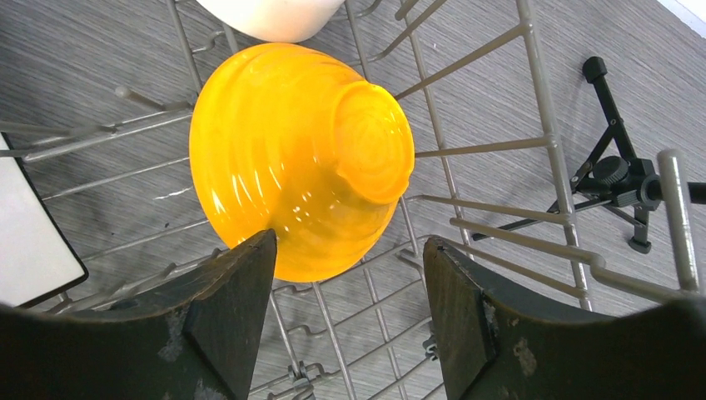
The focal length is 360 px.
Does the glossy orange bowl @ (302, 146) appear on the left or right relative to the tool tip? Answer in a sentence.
Aligning the TCP with the glossy orange bowl @ (302, 146) requires a shift to the left.
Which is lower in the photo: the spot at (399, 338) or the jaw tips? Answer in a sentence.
The spot at (399, 338) is lower in the photo.
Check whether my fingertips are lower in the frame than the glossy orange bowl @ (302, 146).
Yes.
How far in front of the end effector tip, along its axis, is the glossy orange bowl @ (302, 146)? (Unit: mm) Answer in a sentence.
Measured along the approach axis, the fingertips are short of the glossy orange bowl @ (302, 146) by 26 millimeters.
